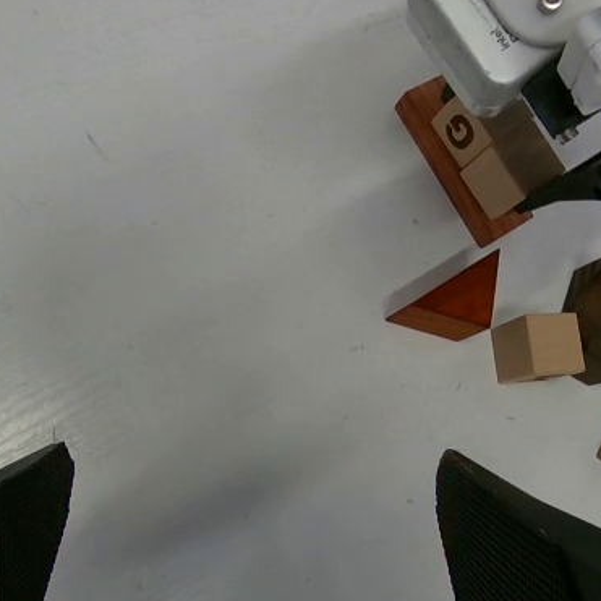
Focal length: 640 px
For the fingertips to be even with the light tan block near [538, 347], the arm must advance 12.5 centimeters.
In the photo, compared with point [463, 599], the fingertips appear higher.
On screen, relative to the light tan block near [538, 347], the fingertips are lower.
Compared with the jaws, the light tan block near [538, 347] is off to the right.
